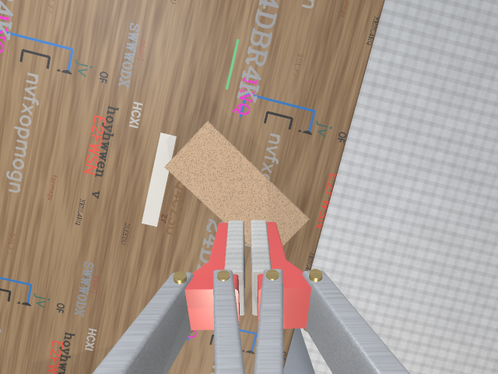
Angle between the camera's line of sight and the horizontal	84 degrees
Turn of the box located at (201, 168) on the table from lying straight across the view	44 degrees
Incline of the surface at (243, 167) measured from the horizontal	0 degrees
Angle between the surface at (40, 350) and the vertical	90 degrees
